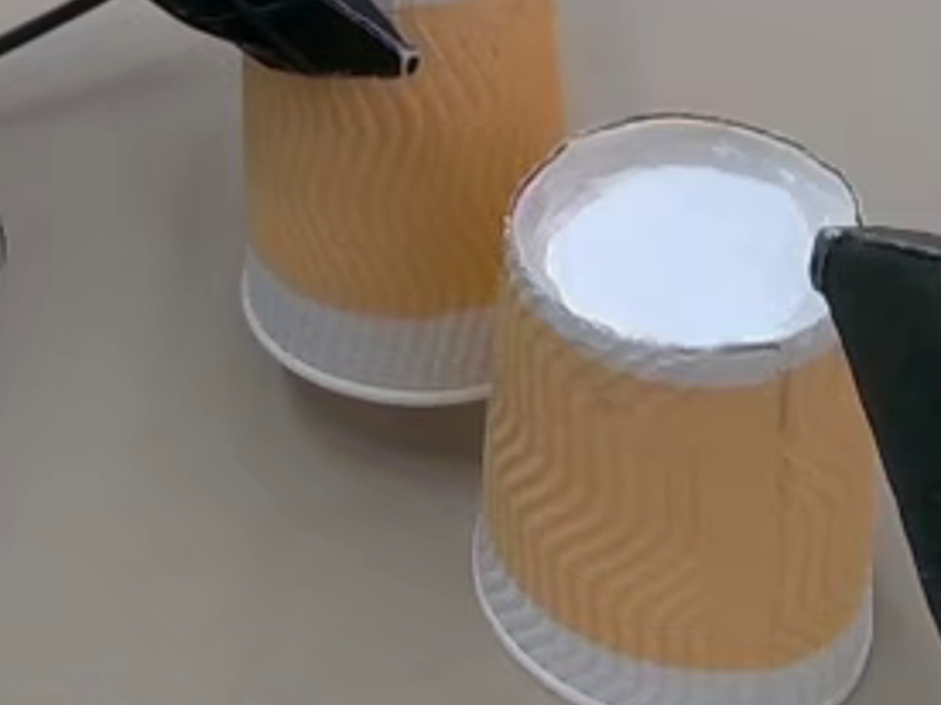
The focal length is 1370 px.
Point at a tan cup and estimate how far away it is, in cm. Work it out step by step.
Location: (381, 179)
Endpoints: (244, 135), (559, 135)
Apparent size = 559 − 244 = 315 px
Real size ≈ 6.1 cm
Depth = focal length × real size / apparent size = 1370 × 6.1 / 315 = 26.5 cm
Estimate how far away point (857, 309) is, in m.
0.098
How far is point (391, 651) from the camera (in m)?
0.240
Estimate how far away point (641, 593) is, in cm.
21.4
